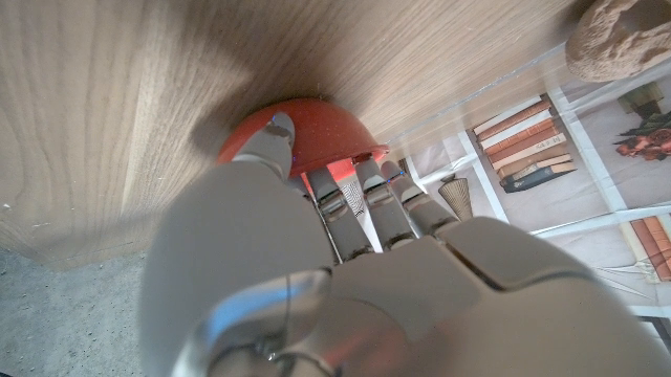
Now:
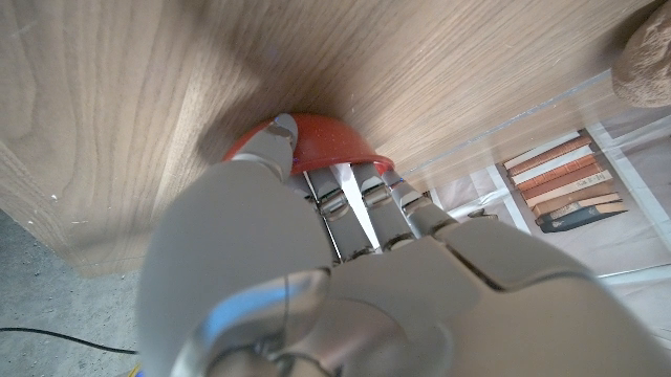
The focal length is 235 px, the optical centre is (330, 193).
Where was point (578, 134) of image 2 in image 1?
[540, 99]
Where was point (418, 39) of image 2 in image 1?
[380, 29]
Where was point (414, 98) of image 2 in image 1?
[382, 82]
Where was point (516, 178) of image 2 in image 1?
[484, 143]
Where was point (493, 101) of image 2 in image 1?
[459, 77]
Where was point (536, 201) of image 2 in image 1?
[501, 164]
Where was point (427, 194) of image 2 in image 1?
[403, 161]
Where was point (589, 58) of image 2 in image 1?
[547, 33]
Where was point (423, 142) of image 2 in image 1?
[394, 118]
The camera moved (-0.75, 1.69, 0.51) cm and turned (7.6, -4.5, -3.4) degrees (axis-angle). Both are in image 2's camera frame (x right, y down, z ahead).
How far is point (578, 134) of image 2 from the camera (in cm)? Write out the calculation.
In image 1: (540, 99)
Lens distortion: small
With the camera's turn undone = (540, 99) rotated by (-7.6, 4.5, 3.4) degrees = (570, 141)
Shift in x = 570 - 578 = -8 px, too small to triangulate
Estimated depth ≈ 44.1 cm
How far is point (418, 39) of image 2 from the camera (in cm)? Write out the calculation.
In image 1: (380, 29)
Lens distortion: small, but non-square pixels can throw off triangulation
Estimated depth ≈ 13.9 cm
